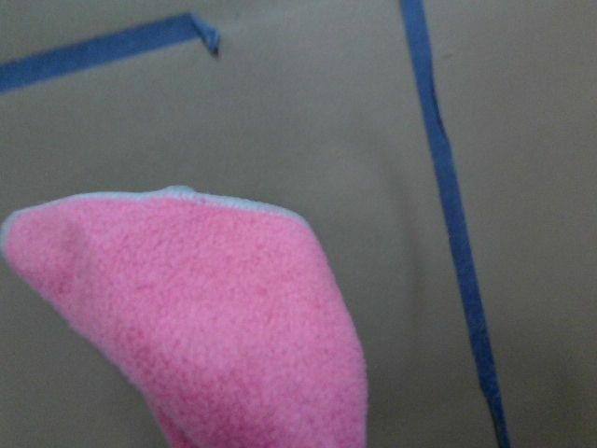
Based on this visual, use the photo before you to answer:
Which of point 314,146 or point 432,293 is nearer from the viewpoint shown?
point 314,146

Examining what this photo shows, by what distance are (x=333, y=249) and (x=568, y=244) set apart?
0.121m

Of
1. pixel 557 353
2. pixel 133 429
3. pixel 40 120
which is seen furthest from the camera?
pixel 557 353

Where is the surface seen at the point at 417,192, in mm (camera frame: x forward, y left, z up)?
(200, -55, 14)

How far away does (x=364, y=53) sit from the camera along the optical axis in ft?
0.614

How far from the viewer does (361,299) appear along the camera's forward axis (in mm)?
204

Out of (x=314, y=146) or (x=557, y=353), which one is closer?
(x=314, y=146)

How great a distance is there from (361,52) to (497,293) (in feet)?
0.438

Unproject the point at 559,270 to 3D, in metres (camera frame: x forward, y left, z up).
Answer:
(0.217, -0.131, -0.024)

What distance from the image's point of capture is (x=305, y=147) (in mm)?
190

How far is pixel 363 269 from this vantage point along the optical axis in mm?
202

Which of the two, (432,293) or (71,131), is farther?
(432,293)

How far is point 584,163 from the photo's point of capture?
0.211 metres

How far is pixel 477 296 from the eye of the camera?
0.214 m

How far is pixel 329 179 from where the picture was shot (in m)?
0.193

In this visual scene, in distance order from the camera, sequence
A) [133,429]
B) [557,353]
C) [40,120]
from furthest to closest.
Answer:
[557,353] > [133,429] > [40,120]

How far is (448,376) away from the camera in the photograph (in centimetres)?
21.8

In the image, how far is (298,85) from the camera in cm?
18.6

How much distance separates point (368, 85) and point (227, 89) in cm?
6.2

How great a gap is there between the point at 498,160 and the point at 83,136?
0.185 m

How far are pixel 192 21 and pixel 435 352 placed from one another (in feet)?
0.622

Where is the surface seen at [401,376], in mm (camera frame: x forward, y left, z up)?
(213, -50, -76)

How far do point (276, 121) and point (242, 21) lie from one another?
0.143 ft
